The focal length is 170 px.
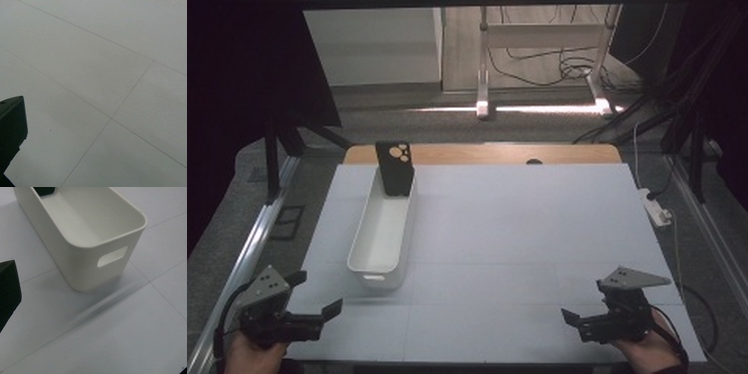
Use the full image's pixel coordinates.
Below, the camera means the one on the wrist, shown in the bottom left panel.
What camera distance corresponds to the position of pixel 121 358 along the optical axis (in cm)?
19.0

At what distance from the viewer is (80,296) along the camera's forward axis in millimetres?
231

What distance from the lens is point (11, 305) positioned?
0.267ft

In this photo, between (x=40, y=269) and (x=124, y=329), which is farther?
(x=40, y=269)

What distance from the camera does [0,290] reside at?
73 mm

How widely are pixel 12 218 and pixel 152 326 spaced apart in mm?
298

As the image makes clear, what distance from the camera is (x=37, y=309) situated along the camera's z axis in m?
0.215

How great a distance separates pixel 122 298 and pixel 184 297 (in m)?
0.092

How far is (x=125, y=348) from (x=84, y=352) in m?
0.048

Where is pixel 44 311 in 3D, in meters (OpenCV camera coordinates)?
(-0.063, 0.039, 0.214)

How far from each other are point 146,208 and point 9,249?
0.287 m

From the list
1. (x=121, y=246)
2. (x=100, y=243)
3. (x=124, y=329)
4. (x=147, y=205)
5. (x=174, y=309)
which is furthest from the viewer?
(x=147, y=205)

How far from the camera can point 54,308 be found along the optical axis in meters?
0.217

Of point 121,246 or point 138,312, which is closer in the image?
point 121,246

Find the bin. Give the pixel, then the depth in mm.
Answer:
[84, 234], 298 mm

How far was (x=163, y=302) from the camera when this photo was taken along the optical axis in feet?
0.776

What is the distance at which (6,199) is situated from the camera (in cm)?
34.1

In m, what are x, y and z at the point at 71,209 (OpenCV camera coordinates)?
(-0.044, -0.139, 0.333)

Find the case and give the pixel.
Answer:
[44, 189]
